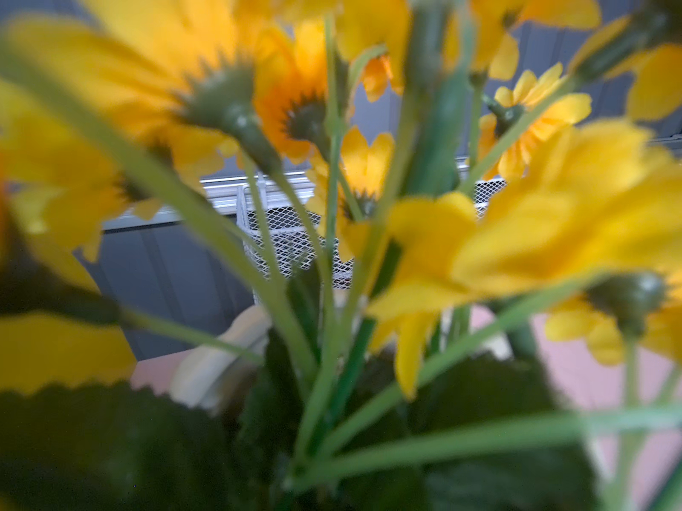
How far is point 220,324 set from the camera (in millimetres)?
386

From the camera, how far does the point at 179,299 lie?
1.165 ft

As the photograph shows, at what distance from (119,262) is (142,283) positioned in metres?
0.031

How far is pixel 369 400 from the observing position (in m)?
0.079

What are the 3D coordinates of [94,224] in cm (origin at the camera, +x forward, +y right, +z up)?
(8.1, -6.6, 0.8)

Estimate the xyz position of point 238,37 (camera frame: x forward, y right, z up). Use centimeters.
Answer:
(6.6, -2.3, 4.6)

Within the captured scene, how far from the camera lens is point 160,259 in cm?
32.7

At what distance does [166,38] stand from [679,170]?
10.0cm

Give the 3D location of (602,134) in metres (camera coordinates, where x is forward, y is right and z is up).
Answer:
(0.053, 0.051, 0.022)

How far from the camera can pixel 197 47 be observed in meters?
0.064

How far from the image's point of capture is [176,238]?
0.322 meters

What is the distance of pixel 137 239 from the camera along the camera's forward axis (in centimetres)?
31.0

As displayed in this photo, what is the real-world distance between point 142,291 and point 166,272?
0.033 m

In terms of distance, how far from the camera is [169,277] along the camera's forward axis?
13.38 inches

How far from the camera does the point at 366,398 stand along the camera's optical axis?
0.080 meters
